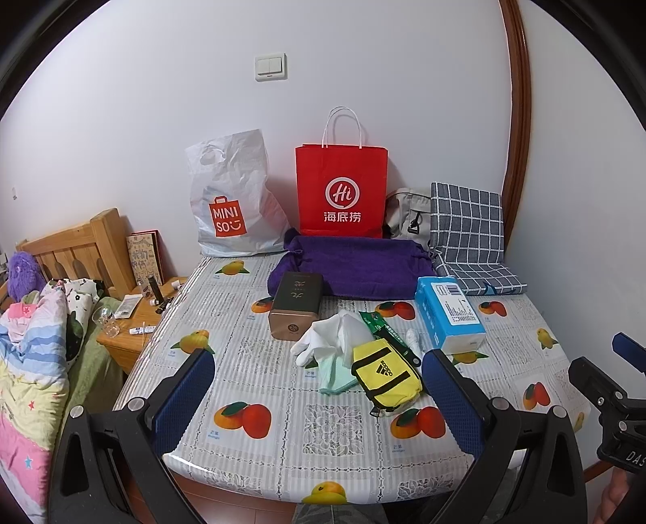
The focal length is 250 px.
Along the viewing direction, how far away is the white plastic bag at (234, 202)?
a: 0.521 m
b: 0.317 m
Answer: a
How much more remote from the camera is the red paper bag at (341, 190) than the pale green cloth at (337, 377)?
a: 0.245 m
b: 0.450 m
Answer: a
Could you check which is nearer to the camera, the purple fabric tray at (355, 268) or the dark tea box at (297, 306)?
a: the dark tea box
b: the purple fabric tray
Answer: a
